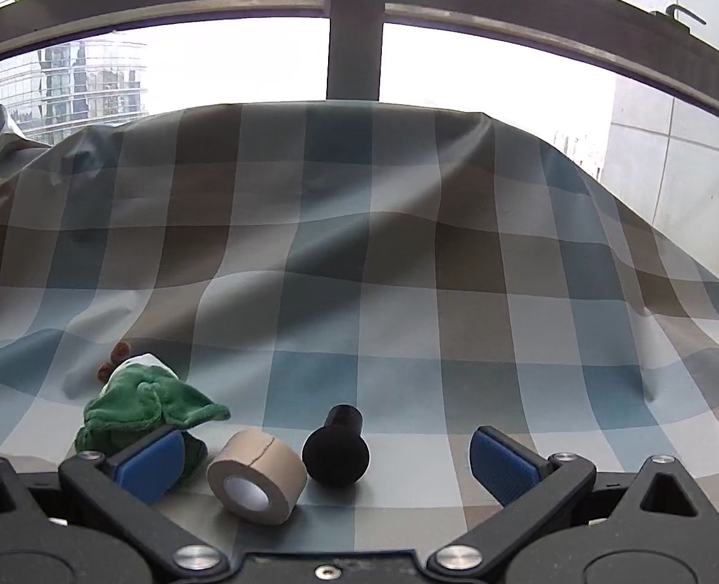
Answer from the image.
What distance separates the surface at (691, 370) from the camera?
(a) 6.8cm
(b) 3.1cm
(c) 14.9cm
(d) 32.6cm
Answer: (d) 32.6cm
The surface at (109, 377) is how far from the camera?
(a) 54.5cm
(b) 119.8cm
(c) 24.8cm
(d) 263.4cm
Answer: (c) 24.8cm
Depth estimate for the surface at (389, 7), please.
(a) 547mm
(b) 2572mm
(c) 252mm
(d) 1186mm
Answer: (a) 547mm
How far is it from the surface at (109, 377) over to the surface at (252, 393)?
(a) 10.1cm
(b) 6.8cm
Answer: (a) 10.1cm
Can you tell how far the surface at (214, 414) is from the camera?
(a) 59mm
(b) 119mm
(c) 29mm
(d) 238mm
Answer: (d) 238mm
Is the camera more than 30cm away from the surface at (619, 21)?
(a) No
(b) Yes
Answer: (b) Yes
